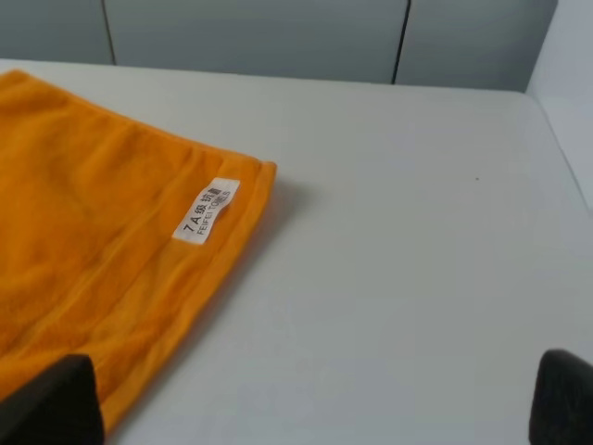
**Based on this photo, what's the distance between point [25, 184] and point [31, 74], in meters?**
Just about 0.213 m.

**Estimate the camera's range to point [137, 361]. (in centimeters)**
I'd estimate 37.9 cm.

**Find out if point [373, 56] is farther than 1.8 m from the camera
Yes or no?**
no

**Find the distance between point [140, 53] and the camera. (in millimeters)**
Roughly 777 mm from the viewpoint.

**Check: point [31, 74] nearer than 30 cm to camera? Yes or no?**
no

